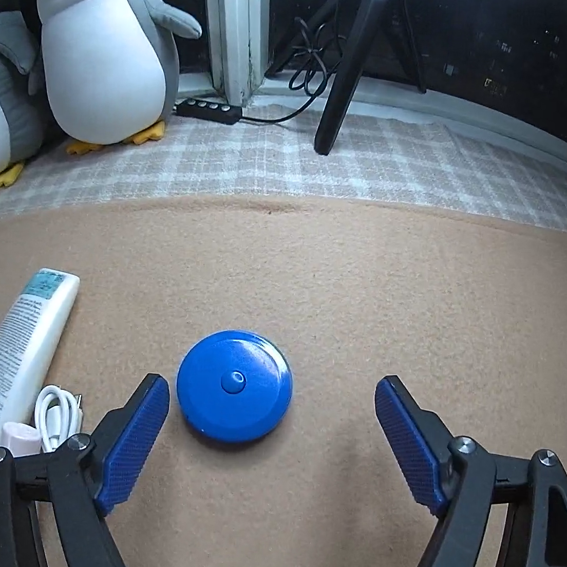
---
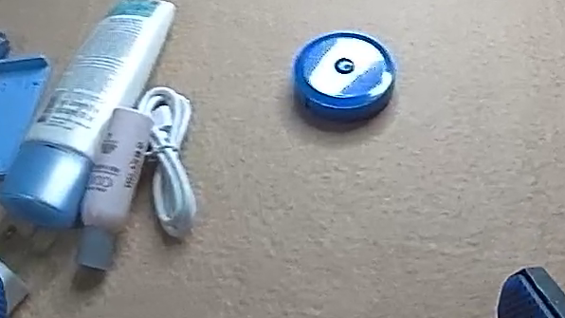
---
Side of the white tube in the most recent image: left.
